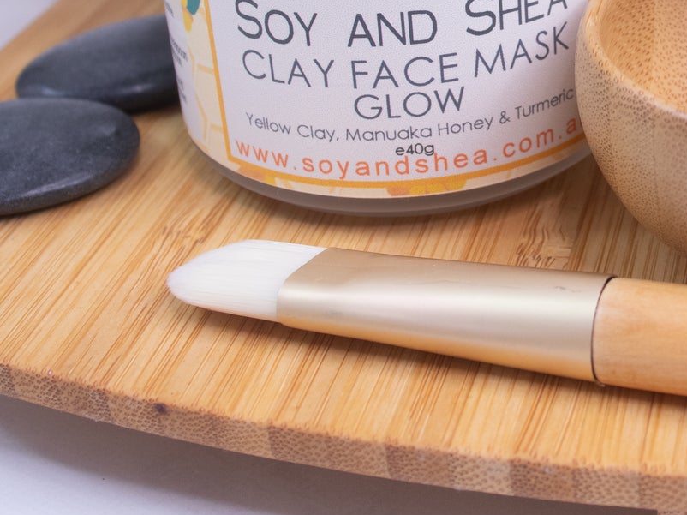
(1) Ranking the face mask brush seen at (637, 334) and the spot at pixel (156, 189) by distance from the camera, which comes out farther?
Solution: the spot at pixel (156, 189)
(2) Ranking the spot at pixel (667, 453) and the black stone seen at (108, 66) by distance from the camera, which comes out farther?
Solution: the black stone seen at (108, 66)
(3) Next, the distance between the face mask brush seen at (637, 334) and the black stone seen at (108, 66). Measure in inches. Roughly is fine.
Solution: 5 in
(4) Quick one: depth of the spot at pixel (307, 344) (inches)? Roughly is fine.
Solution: 12 in
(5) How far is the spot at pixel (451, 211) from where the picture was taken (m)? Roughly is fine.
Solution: 0.34 m
